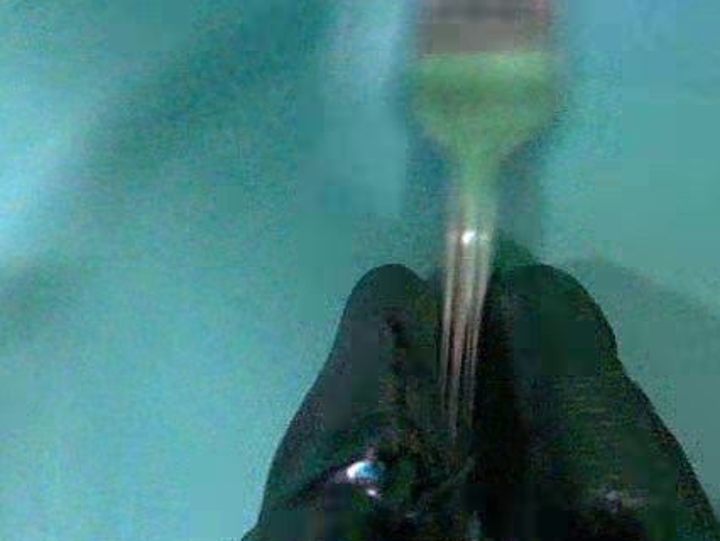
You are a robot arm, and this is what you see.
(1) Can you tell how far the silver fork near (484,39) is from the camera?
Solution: 9.6 centimetres
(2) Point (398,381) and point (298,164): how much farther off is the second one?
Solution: 3.6 centimetres
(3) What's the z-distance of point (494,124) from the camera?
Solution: 9.7 centimetres
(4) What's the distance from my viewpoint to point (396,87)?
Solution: 10.3 centimetres
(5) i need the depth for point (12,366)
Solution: 11.0 centimetres
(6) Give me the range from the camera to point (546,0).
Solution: 9.3 centimetres
